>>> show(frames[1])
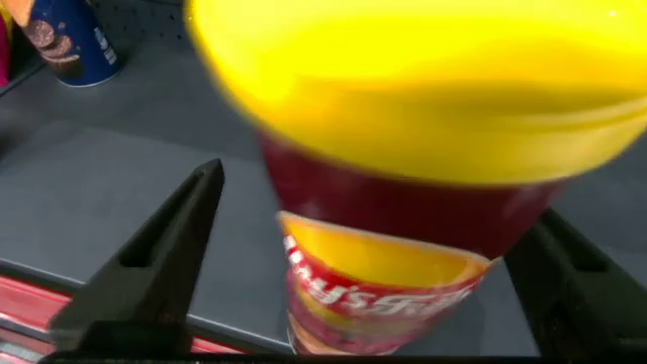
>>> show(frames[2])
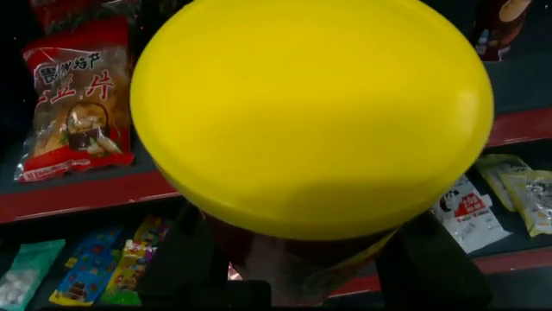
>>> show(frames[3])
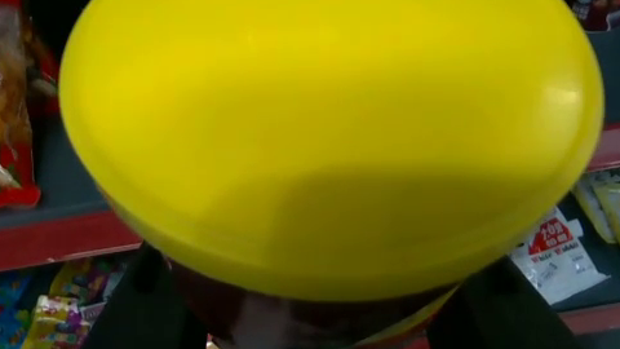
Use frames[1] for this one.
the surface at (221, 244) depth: 24.0 centimetres.
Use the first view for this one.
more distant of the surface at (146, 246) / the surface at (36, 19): The surface at (36, 19).
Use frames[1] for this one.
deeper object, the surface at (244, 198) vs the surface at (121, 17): The surface at (121, 17).
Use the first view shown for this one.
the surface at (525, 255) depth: 9.2 centimetres.
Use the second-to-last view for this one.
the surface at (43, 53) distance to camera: 45.1 centimetres.
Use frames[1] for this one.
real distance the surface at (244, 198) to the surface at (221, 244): 4.2 centimetres.
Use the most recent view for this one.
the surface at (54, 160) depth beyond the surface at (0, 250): 5.2 centimetres.
